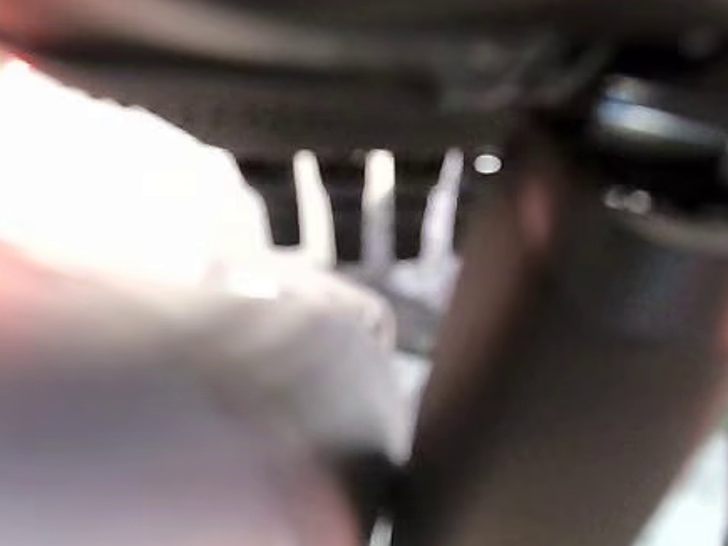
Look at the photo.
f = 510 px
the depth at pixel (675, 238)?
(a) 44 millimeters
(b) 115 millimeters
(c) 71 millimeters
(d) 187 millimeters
a
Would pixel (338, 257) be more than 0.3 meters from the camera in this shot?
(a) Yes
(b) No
b
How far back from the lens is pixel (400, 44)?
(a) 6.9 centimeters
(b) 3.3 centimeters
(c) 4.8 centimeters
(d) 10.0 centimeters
c
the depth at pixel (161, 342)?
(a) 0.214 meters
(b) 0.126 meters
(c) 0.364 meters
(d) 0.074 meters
d
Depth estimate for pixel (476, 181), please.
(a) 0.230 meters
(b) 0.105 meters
b
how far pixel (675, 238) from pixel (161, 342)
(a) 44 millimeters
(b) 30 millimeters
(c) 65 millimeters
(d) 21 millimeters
c
